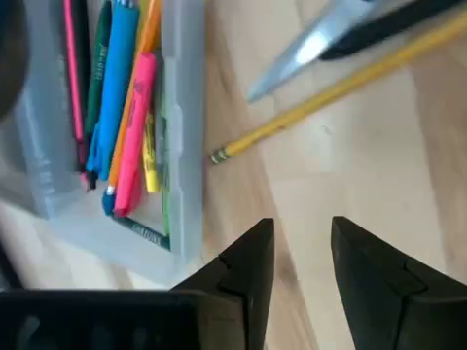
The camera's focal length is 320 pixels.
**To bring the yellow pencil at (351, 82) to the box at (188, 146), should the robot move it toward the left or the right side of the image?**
Left.

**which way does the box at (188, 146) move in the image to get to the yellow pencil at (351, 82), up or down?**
Up.

